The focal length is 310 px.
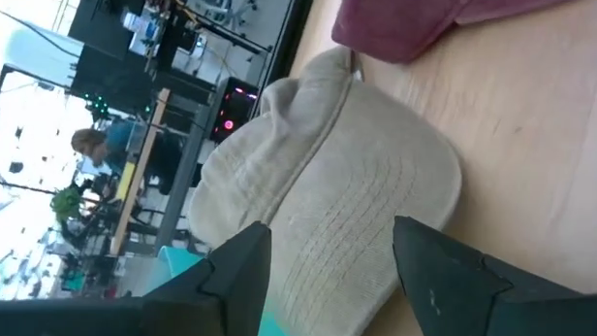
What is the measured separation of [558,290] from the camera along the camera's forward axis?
57 millimetres

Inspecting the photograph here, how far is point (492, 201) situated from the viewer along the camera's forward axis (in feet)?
0.32

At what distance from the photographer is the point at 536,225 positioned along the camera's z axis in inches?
3.36

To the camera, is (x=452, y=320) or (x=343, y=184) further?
(x=343, y=184)

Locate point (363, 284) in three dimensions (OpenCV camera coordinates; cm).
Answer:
(2.7, 4.8, 12.8)

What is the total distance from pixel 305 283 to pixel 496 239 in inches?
3.38

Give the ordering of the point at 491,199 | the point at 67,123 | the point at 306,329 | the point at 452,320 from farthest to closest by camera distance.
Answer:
the point at 67,123
the point at 306,329
the point at 491,199
the point at 452,320

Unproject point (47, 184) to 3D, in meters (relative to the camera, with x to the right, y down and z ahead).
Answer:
(-2.130, 0.144, 2.643)

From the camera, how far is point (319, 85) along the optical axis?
18.7cm

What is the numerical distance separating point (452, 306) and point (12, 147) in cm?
338.4

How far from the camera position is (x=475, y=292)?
63 millimetres

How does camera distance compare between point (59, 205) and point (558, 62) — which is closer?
point (558, 62)

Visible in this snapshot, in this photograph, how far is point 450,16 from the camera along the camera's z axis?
12.6 centimetres

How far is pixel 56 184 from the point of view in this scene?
104.53 inches

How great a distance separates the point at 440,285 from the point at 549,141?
52 mm

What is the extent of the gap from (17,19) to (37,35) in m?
0.13

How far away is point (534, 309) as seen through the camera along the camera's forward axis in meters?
0.05

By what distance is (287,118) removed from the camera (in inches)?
7.61

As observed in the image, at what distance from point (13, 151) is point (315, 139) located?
10.807 ft

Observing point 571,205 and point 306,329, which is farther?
point 306,329

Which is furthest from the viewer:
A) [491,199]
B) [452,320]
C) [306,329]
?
[306,329]

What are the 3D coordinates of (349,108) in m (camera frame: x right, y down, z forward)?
(0.027, -0.031, 0.165)

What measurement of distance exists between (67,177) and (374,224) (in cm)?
322.2
